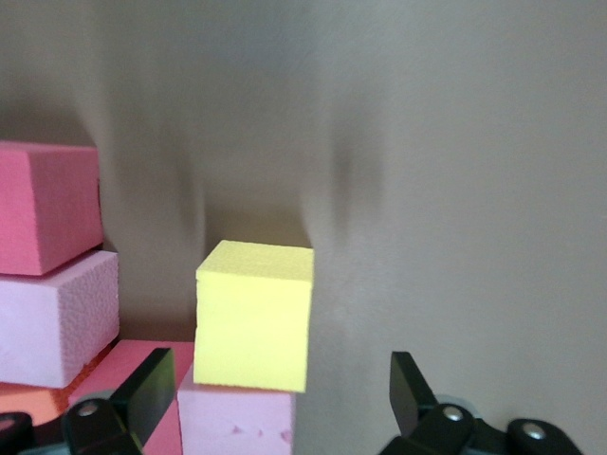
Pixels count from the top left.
The pink block at (49, 182) is fixed in place; which horizontal direction should the yellow block at (253, 293) be shifted to reach it?
=> left
Toward the yellow block at (253, 293), does the pink block at (49, 182) need to move up or down in the image?
=> down
Is the yellow block at (253, 293) too wide for the jaws at an opening of 67 mm? (yes/no)
=> no
